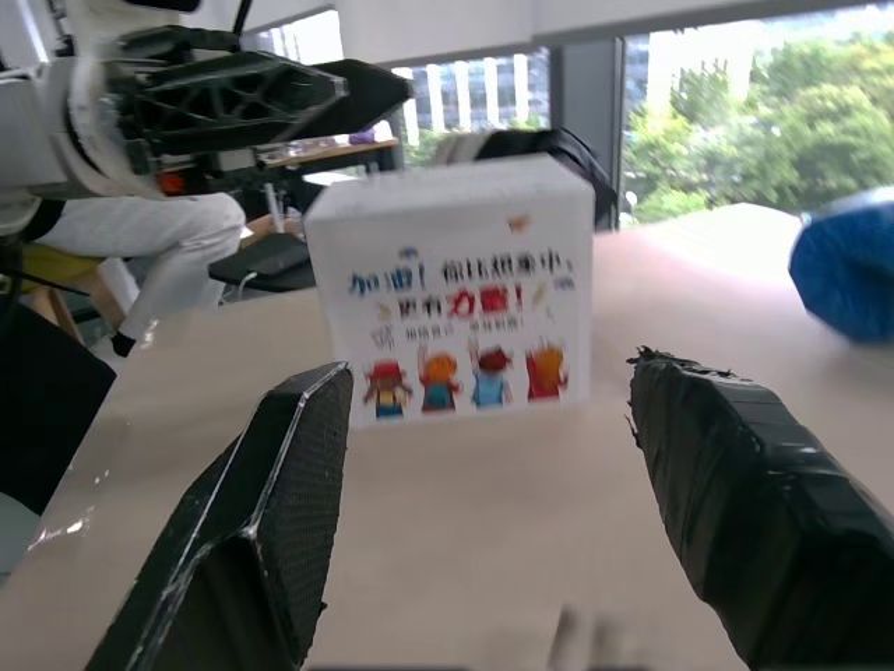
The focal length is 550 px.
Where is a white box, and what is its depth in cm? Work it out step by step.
Position in the image: (456, 294)
Opposite edges: (323, 305), (593, 277)
Span in the image = √((593 - 323)² + (305 - 277)²) = 271 px
True span ≈ 15.6 cm
Distance = focal length × true span / span in the image = 550 × 15.6 / 271 = 31.7 cm
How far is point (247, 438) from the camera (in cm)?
7.2
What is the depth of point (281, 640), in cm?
6.6
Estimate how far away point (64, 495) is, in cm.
33.1
